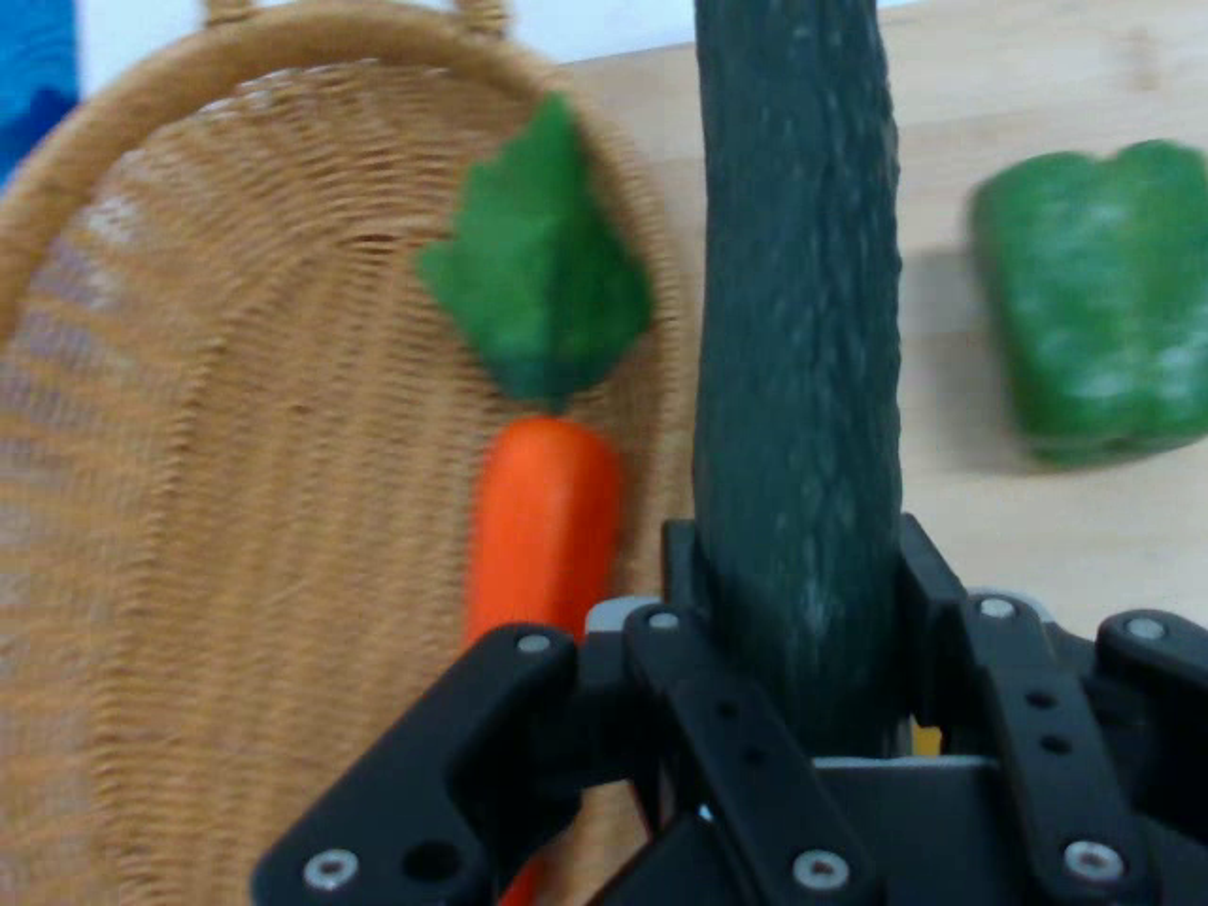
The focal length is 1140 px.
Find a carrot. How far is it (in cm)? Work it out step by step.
Location: (546, 538)
Endpoints: (474, 527), (617, 538)
Size in the image = sqrt((617 - 474)**2 + (538 - 527)**2) = 143 px
Real size ~ 4.3 cm
Distance = focal length * real size / size in the image = 1140 * 4.3 / 143 = 34.3 cm
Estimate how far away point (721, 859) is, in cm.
10.4
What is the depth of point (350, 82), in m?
0.394
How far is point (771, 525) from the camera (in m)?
0.160
